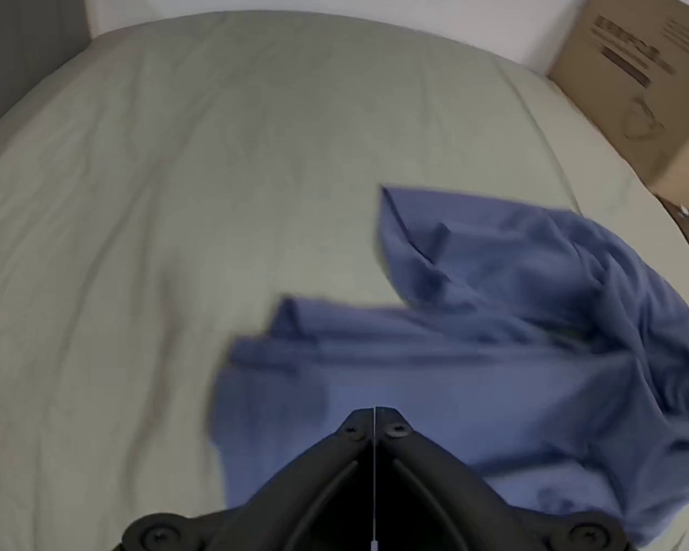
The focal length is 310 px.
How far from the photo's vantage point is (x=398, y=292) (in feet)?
0.72

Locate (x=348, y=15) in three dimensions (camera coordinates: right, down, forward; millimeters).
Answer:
(-9, -746, 696)

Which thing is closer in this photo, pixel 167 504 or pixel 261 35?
pixel 167 504

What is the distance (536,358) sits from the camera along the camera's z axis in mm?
193

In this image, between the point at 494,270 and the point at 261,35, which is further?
the point at 261,35

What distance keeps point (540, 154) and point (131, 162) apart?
1.727 feet

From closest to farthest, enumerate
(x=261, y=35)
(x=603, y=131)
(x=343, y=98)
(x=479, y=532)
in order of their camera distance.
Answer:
1. (x=479, y=532)
2. (x=343, y=98)
3. (x=261, y=35)
4. (x=603, y=131)

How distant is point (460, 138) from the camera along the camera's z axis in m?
0.36

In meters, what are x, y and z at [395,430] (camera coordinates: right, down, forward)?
(0.015, 0.047, 0.087)

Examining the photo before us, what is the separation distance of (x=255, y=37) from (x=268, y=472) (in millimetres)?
672

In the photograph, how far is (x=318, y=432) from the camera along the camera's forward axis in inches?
6.10

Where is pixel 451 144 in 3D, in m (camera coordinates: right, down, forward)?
(0.127, -0.159, 0.341)

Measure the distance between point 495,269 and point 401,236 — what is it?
0.264 ft

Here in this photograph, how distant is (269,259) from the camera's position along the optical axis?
0.22 m

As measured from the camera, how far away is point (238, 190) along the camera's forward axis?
0.818ft

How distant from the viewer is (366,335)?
0.638 ft

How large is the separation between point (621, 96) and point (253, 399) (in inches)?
40.60

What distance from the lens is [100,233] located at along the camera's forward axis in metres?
0.21

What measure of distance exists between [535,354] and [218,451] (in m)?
0.22

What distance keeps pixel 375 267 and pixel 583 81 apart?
3.327 ft

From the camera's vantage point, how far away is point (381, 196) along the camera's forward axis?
0.884ft

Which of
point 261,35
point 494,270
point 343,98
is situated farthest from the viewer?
point 261,35

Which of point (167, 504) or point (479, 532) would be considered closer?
point (479, 532)
